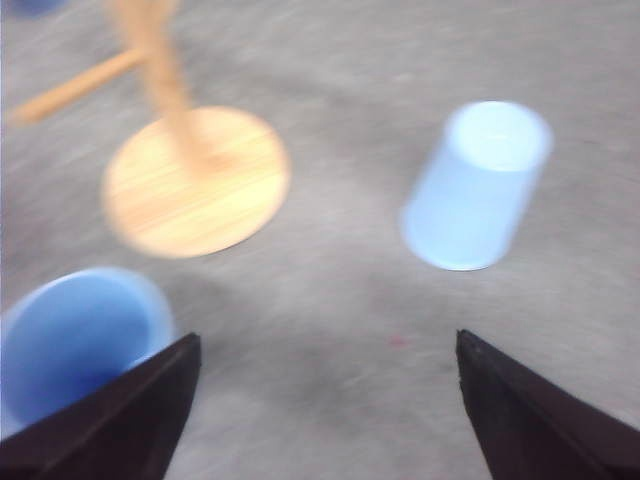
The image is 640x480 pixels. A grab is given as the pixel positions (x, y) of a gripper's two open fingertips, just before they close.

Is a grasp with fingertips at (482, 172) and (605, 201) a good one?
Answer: No

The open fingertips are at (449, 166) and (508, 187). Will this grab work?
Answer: No

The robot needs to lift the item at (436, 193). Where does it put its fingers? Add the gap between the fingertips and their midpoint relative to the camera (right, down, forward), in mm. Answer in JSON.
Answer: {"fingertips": [[418, 154], [542, 200]], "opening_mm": 84, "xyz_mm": [99, -41, 299]}

